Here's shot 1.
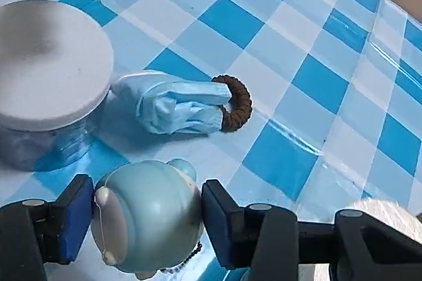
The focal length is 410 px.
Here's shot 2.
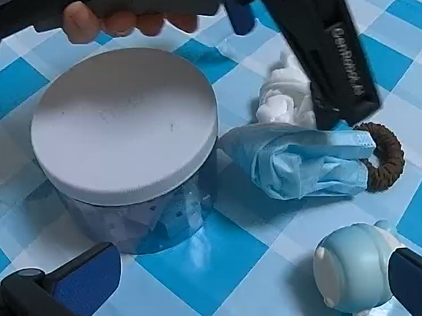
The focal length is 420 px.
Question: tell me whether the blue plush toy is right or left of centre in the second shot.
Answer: Right.

